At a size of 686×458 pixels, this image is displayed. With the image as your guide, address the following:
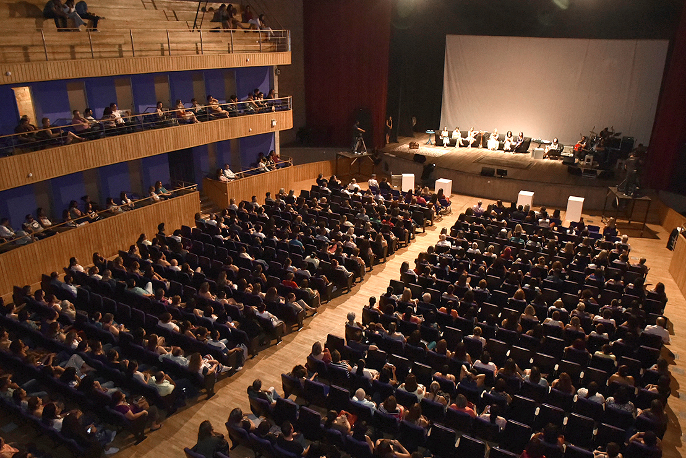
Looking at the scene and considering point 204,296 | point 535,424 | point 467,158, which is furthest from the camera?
point 467,158

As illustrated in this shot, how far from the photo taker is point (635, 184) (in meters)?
16.3

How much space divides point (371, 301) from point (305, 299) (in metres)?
1.44

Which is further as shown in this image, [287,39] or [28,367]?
[287,39]

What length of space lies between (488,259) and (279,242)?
15.9ft

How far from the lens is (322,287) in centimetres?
1101

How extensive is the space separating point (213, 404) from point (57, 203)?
9.11 m

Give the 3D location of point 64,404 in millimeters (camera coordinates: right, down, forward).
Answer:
(-4276, 2694, 7891)

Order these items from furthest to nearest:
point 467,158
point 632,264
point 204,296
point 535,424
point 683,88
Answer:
point 467,158 > point 683,88 > point 632,264 > point 204,296 > point 535,424

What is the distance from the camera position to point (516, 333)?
862 cm

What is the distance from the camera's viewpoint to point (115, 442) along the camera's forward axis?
24.1 feet

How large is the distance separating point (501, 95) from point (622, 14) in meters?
6.11

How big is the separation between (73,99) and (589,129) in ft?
62.9

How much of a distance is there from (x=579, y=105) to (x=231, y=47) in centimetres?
1416

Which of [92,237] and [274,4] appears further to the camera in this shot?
[274,4]

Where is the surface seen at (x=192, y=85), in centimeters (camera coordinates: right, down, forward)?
(-524, -496, 1806)

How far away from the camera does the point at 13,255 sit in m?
11.3

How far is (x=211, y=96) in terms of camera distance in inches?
713

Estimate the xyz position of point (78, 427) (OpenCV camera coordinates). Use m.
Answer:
(-3.39, 2.55, 6.58)

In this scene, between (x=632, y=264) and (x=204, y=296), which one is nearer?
(x=204, y=296)

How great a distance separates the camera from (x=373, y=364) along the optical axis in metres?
8.06

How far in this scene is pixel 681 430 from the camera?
25.6ft

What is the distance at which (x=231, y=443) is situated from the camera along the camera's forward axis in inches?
290
